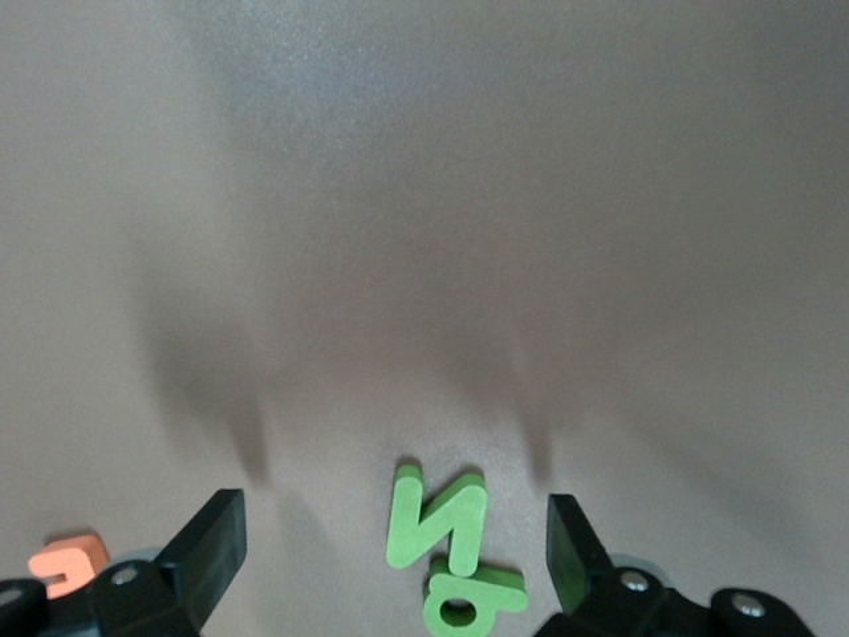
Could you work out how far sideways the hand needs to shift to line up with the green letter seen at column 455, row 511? right: 1.9 cm
